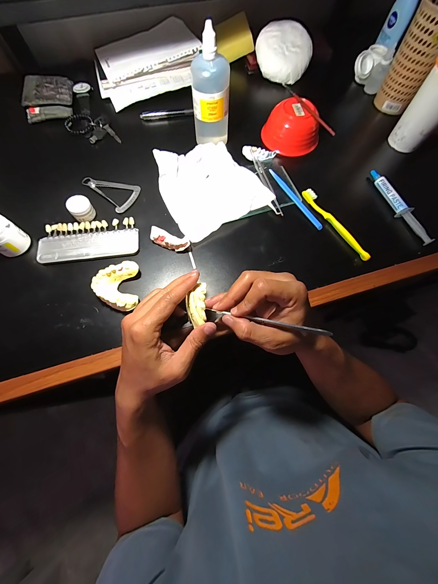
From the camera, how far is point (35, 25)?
0.467 metres

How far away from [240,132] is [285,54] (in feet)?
0.534

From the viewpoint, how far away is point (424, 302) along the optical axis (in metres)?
1.000

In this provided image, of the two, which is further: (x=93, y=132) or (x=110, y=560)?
(x=93, y=132)

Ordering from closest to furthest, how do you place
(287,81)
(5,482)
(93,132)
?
1. (93,132)
2. (287,81)
3. (5,482)

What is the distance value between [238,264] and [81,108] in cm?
46.7

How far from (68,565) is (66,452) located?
0.372 metres

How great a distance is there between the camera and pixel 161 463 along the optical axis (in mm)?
297

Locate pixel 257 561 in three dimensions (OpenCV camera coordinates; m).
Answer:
(0.032, 0.221, 0.185)

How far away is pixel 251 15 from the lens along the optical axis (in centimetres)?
60.3

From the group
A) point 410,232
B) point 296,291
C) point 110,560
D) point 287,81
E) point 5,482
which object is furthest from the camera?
point 5,482

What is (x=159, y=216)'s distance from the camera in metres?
0.373

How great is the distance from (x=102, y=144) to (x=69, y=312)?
33.4 centimetres

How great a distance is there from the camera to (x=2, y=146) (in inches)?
23.73

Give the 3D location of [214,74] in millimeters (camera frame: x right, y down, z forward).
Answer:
(-7, -319, 331)

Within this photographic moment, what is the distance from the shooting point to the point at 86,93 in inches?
18.64

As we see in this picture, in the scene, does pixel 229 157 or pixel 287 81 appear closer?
pixel 229 157

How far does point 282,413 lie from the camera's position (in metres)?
0.402

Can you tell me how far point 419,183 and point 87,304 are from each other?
0.823 metres

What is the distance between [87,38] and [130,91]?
0.205 m

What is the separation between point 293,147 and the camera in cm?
41.9

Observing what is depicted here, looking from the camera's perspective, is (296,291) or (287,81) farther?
(287,81)

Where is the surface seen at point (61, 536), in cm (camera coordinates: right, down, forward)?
(-60.6, 94.1, 86.9)
